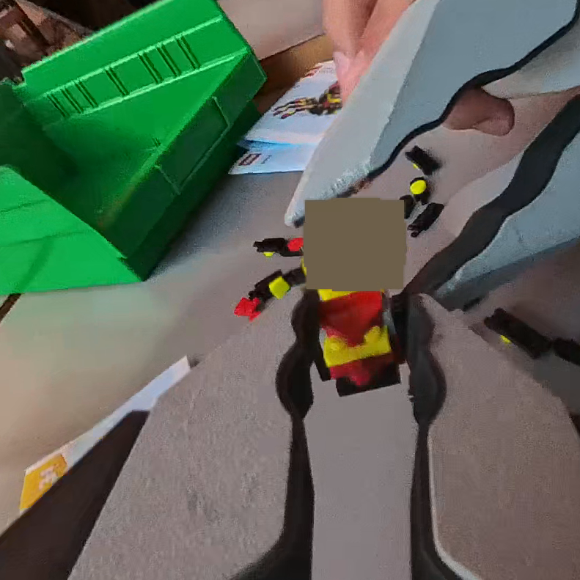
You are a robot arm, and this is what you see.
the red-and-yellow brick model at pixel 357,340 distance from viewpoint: 14 cm
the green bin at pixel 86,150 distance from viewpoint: 65 cm
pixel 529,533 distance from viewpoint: 7 cm
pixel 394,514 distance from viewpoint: 19 cm
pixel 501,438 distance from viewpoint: 8 cm
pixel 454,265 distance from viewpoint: 16 cm
